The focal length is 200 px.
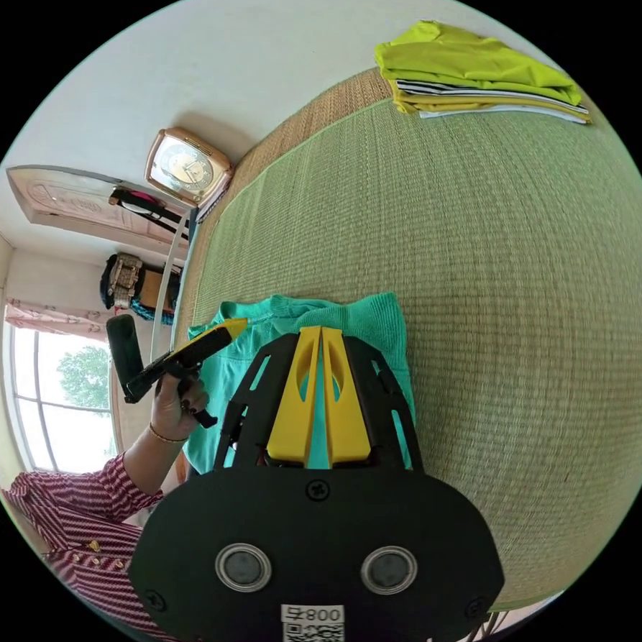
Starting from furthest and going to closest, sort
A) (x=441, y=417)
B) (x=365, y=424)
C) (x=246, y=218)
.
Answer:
(x=246, y=218) → (x=441, y=417) → (x=365, y=424)

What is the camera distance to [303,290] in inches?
10.74

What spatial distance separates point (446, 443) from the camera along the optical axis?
0.419ft

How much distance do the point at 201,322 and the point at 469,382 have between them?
2.026 feet

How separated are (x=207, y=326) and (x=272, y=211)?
318mm

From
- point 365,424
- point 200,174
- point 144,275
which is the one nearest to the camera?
point 365,424

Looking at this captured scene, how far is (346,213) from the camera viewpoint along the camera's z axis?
0.246 m

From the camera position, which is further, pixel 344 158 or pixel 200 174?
pixel 200 174

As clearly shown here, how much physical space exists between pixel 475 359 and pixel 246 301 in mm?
369

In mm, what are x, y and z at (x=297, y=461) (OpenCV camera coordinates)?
(-7, 46, 56)

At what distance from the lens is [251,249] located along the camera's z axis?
0.395 m

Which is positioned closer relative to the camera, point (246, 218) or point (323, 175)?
point (323, 175)

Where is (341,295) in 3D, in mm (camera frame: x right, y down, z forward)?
(23, -29, 229)

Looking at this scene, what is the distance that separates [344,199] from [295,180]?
0.164 metres

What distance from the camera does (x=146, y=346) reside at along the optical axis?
1.997 m

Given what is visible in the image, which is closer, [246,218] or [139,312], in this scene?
[246,218]

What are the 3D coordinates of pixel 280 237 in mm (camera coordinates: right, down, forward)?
(-72, -149, 336)

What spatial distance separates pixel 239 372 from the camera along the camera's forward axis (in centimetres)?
32.8

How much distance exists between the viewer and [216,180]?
0.665 meters

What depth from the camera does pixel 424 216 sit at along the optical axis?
178 mm

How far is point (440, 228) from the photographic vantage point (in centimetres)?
16.6

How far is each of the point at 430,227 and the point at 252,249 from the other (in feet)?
1.118

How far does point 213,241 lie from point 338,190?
530 mm
